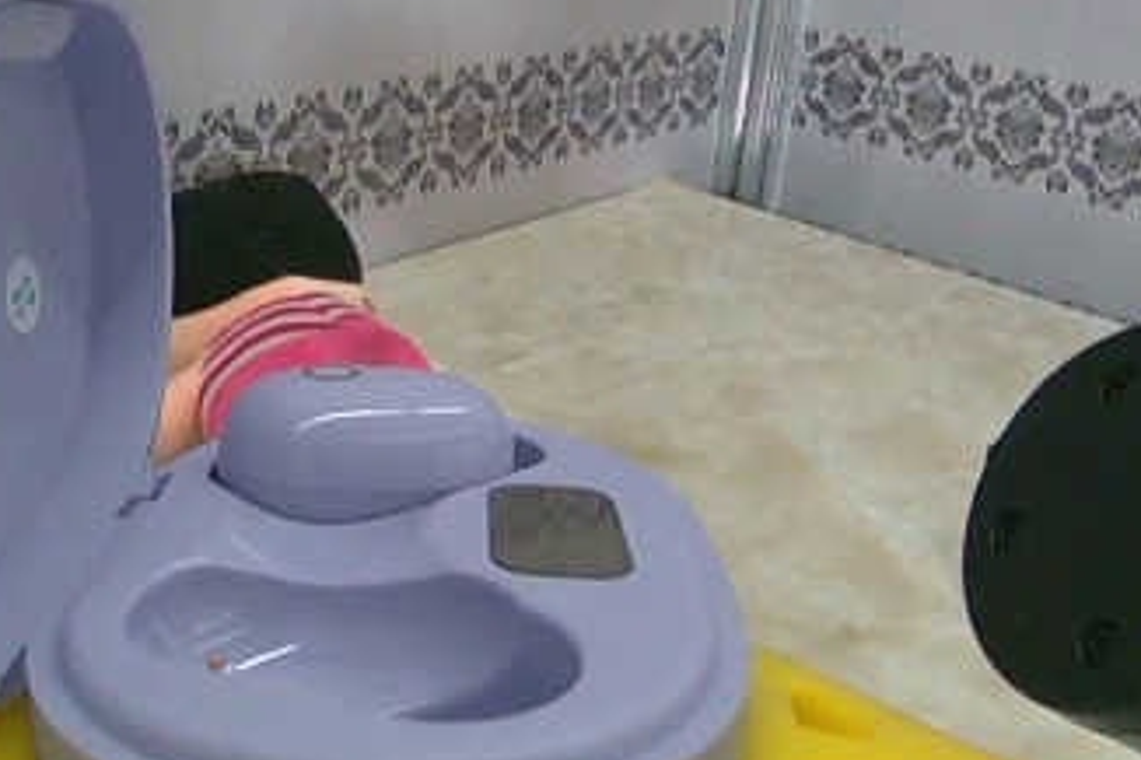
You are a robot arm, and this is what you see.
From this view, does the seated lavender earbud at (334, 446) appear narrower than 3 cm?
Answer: yes
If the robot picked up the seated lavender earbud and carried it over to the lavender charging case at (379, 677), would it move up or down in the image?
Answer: down
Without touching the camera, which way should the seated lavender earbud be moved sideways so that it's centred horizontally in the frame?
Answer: right
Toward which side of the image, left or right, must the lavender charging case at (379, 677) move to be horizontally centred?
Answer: right
